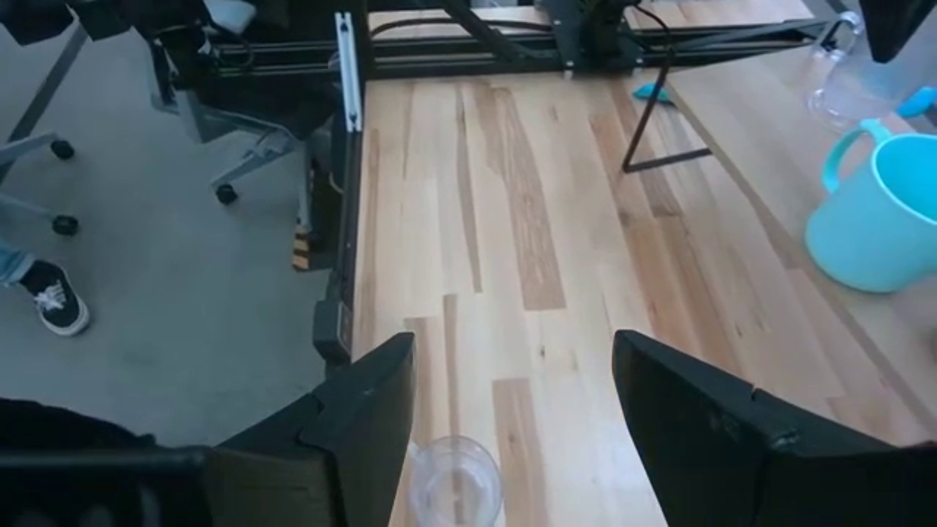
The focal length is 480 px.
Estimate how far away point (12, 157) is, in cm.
167.0
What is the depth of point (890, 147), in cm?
32.9
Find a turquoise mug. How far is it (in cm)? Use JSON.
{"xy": [873, 221], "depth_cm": 31.6}
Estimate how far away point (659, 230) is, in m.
0.576
